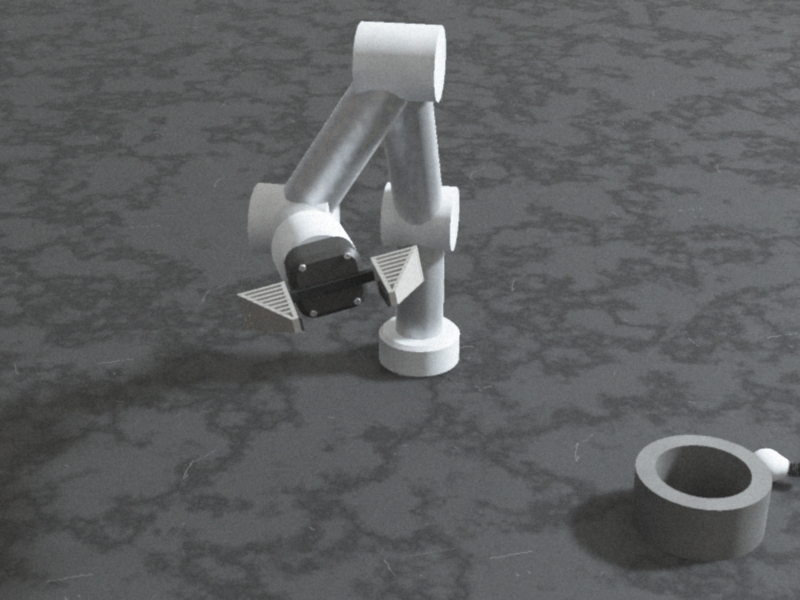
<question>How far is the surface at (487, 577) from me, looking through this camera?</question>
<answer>about 100.1 centimeters</answer>
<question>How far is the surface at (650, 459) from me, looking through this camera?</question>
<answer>about 106.1 centimeters</answer>
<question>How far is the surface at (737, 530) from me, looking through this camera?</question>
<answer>about 101.1 centimeters</answer>
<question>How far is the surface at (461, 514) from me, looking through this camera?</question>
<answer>about 107.3 centimeters</answer>
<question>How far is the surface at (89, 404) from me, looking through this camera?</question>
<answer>about 122.7 centimeters</answer>
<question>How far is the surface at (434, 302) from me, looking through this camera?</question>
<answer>about 125.7 centimeters</answer>
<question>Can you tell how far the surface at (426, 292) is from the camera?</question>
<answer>about 124.8 centimeters</answer>
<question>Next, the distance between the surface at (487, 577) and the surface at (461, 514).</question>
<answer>about 8.3 centimeters</answer>
